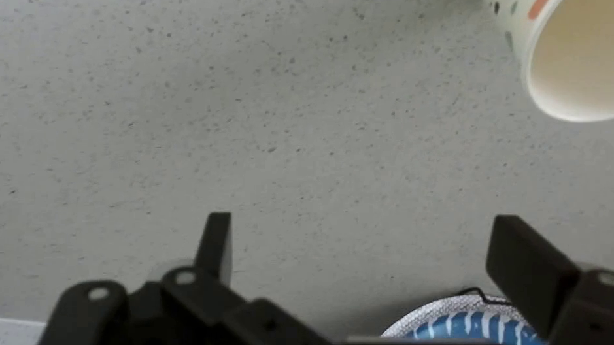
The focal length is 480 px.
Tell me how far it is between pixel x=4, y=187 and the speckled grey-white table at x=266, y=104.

about 222 millimetres

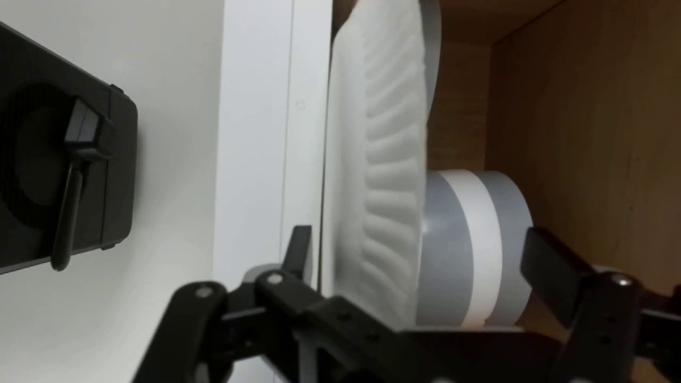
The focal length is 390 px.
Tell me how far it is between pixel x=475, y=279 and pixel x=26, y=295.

about 536 millimetres

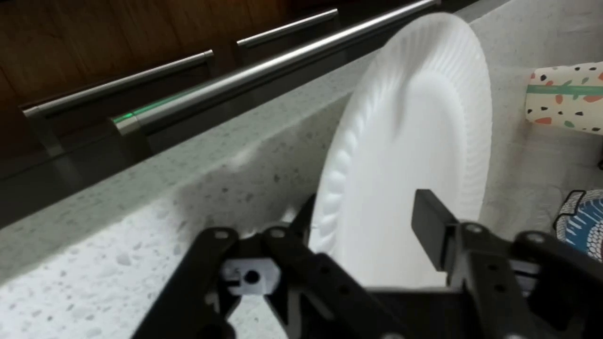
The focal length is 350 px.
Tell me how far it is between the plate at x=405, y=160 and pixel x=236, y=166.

about 118 millimetres

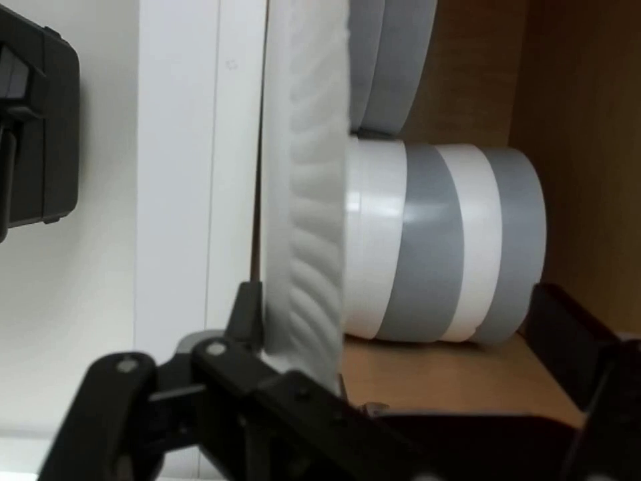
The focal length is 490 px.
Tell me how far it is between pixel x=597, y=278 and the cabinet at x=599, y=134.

about 112 millimetres

